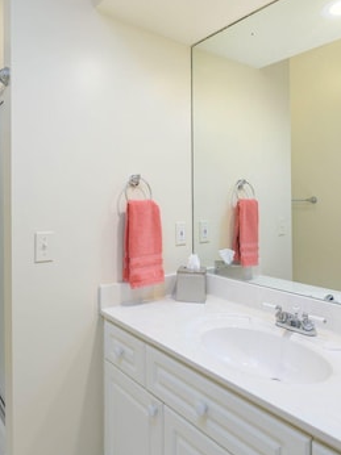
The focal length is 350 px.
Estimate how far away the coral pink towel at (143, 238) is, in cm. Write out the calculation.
Endpoints: (143, 199), (143, 287)
Real span ~ 39.5 cm
Span in pixels = 287 - 199 = 88 px
Distance = focal length * real span / span in pixels = 350 * 39.5 / 88 = 157.1 cm
